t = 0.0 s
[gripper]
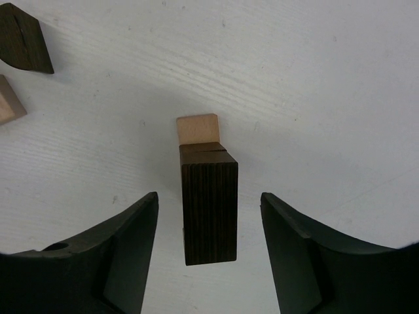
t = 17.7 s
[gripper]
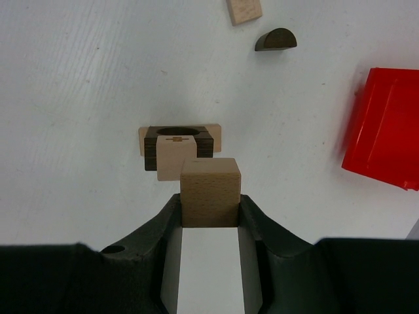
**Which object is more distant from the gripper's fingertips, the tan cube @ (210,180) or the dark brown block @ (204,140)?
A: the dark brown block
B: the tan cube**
A

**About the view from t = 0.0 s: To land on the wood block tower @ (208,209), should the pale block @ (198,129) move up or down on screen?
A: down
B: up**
A

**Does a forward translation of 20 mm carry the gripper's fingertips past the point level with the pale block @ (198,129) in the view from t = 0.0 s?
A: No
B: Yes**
A

